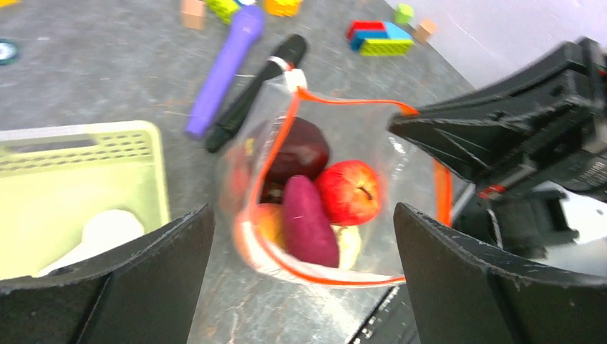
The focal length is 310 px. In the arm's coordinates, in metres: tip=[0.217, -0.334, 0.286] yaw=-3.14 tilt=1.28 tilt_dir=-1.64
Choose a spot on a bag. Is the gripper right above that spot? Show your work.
Bag: pixel (266, 243)
Where the gripper would land: (274, 243)
Gap right in the picture ≈ -0.006 m
Gap up in the picture ≈ 0.000 m
Picture right, in the arm's axes = (cos(yaw), sin(yaw)) = (cos(-3.14), sin(-3.14)) = (-1.000, -0.002)
Picture up, in the arm's axes = (-sin(yaw), cos(yaw)) = (0.002, -1.000)
Move = gap right × picture right + gap up × picture up = -0.006 × (-1.000, -0.002) + 0.000 × (0.002, -1.000) = (0.006, 0.000) m
New position = tip + move = (0.217, -0.334) + (0.006, 0.000) = (0.223, -0.334) m
Length of the move = √(0.006² + 0.000²) = 0.006 m
Lined up (within 0.02 m)? 0.006 < 0.02, so yes
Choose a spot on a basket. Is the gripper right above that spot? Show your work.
Basket: pixel (81, 171)
Where the gripper would land: (274, 243)
Gap right in the picture ≈ -0.217 m
Gap up in the picture ≈ 0.105 m
Picture right, in the arm's axes = (cos(yaw), sin(yaw)) = (cos(-3.14), sin(-3.14)) = (-1.000, -0.002)
Picture up, in the arm's axes = (-sin(yaw), cos(yaw)) = (0.002, -1.000)
Move = gap right × picture right + gap up × picture up = -0.217 × (-1.000, -0.002) + 0.105 × (0.002, -1.000) = (0.217, -0.105) m
New position = tip + move = (0.217, -0.334) + (0.217, -0.105) = (0.434, -0.439) m
Length of the move = √(0.217² + (-0.105)²) = 0.241 m
Lined up (within 0.02 m)? 0.241 ≥ 0.02, so no
